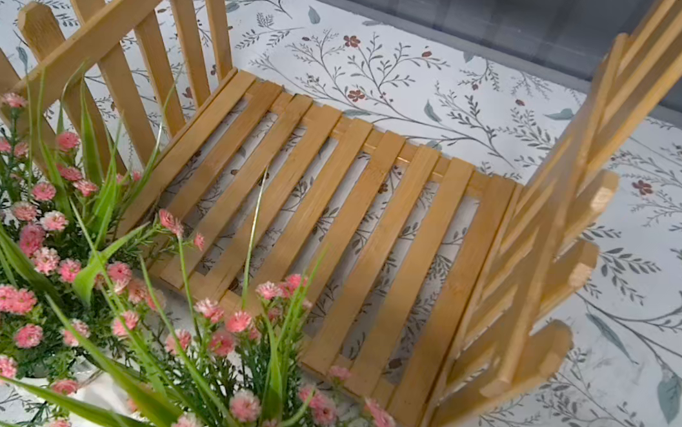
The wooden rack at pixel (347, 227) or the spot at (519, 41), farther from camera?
The spot at (519, 41)

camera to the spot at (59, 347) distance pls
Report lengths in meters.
0.176 m

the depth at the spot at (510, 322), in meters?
0.192 m

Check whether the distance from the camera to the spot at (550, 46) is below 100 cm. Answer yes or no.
Yes

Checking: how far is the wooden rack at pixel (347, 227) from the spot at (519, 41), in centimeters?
32.0 cm

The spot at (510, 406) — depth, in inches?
12.2 in

